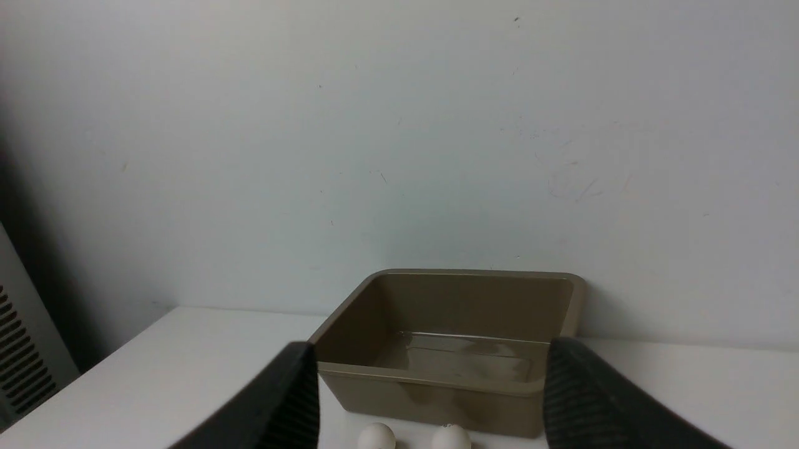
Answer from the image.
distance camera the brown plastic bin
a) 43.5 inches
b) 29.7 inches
b) 29.7 inches
